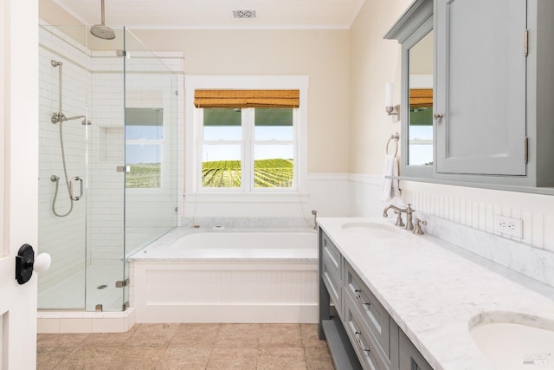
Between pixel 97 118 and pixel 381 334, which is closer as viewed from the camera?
pixel 381 334

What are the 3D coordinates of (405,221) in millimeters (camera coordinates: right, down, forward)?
(832, 235, 2129)

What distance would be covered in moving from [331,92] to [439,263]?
8.85 feet

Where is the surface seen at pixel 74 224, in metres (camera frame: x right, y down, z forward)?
(-1.63, 0.32, 2.64)

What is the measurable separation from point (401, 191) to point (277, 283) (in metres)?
1.14

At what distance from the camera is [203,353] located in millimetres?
2105

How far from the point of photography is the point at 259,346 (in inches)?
86.6

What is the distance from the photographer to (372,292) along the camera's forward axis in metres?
1.06

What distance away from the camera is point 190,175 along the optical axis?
11.8 ft

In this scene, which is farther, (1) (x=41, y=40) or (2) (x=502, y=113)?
(1) (x=41, y=40)

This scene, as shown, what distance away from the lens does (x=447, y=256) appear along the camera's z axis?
137 centimetres

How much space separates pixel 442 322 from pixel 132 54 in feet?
9.36

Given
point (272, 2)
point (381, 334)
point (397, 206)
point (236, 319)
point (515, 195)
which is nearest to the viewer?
point (381, 334)

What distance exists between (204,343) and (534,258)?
6.38ft

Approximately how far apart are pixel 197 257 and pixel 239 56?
2237mm

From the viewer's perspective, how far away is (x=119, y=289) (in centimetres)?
248

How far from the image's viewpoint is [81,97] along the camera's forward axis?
2.62 m

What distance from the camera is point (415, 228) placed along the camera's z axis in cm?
183

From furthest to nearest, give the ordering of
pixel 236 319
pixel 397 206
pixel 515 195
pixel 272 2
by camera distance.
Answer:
pixel 272 2 > pixel 236 319 > pixel 397 206 > pixel 515 195

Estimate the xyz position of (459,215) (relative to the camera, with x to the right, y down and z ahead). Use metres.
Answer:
(0.88, 0.15, 1.58)

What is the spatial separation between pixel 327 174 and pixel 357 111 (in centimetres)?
74

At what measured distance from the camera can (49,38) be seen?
2570 millimetres

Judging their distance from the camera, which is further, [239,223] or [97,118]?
[239,223]
